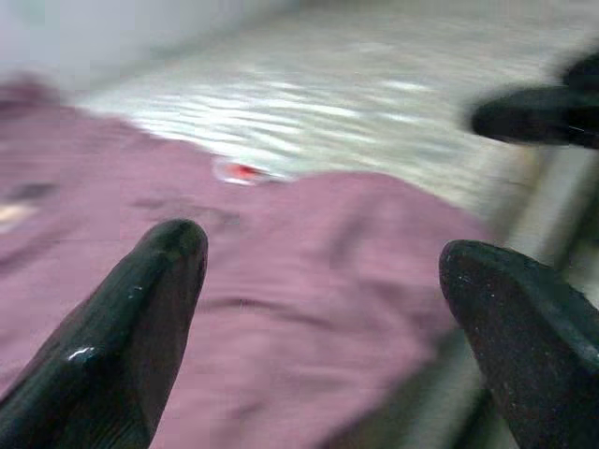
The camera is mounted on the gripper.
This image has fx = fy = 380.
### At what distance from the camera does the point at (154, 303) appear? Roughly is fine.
7 centimeters

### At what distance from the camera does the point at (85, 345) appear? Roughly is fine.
6 centimeters

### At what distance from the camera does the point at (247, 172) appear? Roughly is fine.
46 centimeters

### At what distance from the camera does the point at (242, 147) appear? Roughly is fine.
52 centimeters

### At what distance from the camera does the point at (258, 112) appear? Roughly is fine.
61 centimeters

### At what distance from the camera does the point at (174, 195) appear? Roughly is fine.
40 centimeters

